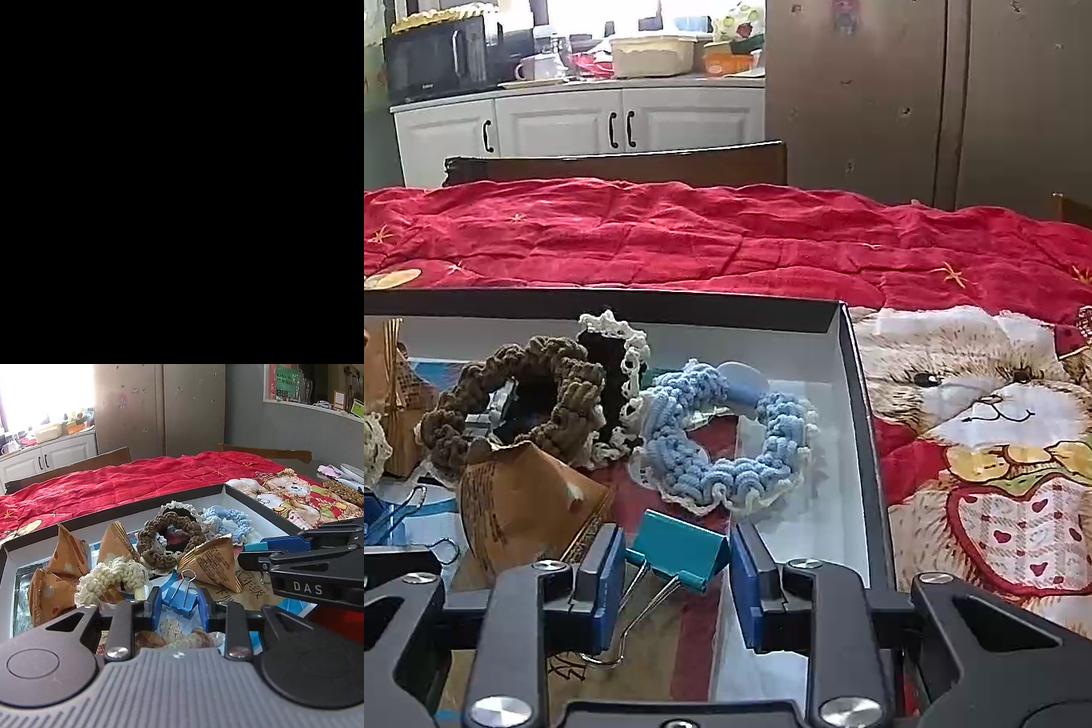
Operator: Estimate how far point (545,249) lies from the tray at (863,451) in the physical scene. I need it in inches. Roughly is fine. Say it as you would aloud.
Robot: twelve inches
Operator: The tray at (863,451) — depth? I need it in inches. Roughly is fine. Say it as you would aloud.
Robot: seven inches
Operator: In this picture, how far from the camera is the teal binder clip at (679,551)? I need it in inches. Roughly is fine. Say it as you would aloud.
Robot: six inches
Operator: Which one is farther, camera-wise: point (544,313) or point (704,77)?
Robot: point (704,77)
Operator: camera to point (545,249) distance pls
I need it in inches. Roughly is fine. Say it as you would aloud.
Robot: sixteen inches
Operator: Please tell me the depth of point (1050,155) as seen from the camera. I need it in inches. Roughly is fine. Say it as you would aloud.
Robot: forty-five inches
